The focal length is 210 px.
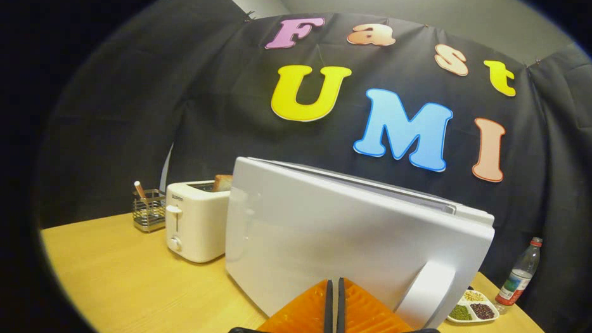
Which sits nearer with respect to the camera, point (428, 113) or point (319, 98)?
point (428, 113)

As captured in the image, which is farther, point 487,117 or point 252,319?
point 487,117

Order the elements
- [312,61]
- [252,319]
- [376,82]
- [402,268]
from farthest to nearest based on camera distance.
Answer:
[312,61], [376,82], [252,319], [402,268]

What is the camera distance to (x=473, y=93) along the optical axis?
592 mm

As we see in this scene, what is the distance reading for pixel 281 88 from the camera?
83.1cm

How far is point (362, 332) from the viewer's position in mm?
60

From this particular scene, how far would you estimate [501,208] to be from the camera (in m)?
0.474

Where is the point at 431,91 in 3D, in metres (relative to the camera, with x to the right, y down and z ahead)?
(0.504, -0.374, 0.648)

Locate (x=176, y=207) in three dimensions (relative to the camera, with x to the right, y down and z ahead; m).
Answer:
(-0.243, 0.079, 0.359)

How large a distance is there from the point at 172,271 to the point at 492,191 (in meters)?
0.996

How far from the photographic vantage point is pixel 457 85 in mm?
619

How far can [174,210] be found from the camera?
352 mm

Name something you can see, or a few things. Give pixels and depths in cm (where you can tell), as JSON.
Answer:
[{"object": "plastic bottle", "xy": [519, 276]}, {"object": "wire utensil holder", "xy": [148, 211]}, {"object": "white microwave", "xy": [334, 229]}, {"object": "wooden table", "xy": [137, 292]}, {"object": "white toaster", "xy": [196, 219], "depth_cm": 35.4}]

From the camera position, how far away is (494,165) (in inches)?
20.40

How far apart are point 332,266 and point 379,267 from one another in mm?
41

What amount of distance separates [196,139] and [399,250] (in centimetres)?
97.8

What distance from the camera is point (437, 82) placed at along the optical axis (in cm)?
64.7

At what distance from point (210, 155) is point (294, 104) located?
1.404ft
